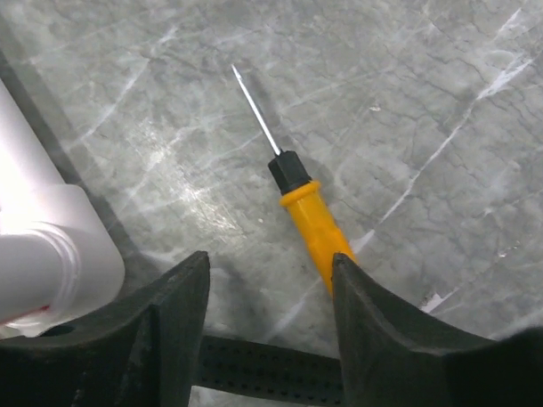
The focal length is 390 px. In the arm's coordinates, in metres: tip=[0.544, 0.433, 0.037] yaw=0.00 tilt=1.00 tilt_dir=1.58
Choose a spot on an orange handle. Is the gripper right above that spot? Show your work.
Orange handle: at (322, 235)
Going straight down, the gripper lands at: (271, 260)
Error right in the image ~ 0.022 m
Error up in the image ~ 0.010 m
Image right, in the arm's axes = (cos(yaw), sin(yaw)) = (cos(0.00), sin(0.00)) = (1.000, 0.000)
Image up, in the arm's axes = (-sin(yaw), cos(yaw)) = (0.000, 1.000)
Move = error right * image right + error up * image up = 0.022 * (1.000, 0.000) + 0.010 * (0.000, 1.000) = (0.022, 0.010) m
Target = tip + move = (0.544, 0.433) + (0.022, 0.010) = (0.566, 0.443) m
Distance to move = sqrt(0.022**2 + 0.010**2) = 0.024 m
Lined up (within 0.02 m)? 0.024 >= 0.02, so no
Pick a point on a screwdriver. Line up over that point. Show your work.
Screwdriver: at (301, 200)
Going straight down, the gripper lands at: (271, 260)
Error right in the image ~ 0.013 m
Error up in the image ~ 0.024 m
Image right, in the arm's axes = (cos(yaw), sin(yaw)) = (cos(0.00), sin(0.00)) = (1.000, 0.000)
Image up, in the arm's axes = (-sin(yaw), cos(yaw)) = (0.000, 1.000)
Move = error right * image right + error up * image up = 0.013 * (1.000, 0.000) + 0.024 * (0.000, 1.000) = (0.013, 0.024) m
Target = tip + move = (0.544, 0.433) + (0.013, 0.024) = (0.557, 0.457) m
Distance to move = sqrt(0.013**2 + 0.024**2) = 0.027 m
Lined up already (within 0.02 m)? 0.027 >= 0.02, so no
